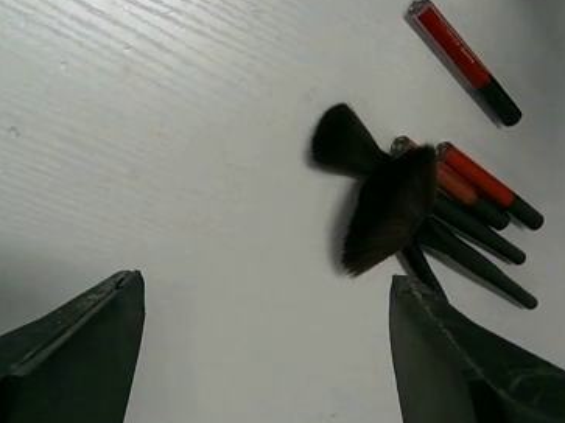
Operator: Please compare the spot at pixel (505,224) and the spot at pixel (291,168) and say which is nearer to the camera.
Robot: spot at pixel (291,168)
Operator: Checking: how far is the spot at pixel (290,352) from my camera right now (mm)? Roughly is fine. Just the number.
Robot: 342
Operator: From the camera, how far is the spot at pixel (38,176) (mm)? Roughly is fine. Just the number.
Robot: 259
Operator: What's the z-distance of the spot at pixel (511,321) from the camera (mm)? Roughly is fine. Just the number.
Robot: 432
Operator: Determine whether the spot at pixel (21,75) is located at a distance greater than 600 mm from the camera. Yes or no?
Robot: No
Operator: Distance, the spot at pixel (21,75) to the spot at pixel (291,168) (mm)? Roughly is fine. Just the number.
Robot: 136
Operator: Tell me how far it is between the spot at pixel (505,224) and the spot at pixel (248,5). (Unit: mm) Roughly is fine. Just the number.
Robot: 215
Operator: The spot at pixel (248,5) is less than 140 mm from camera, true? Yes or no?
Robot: No
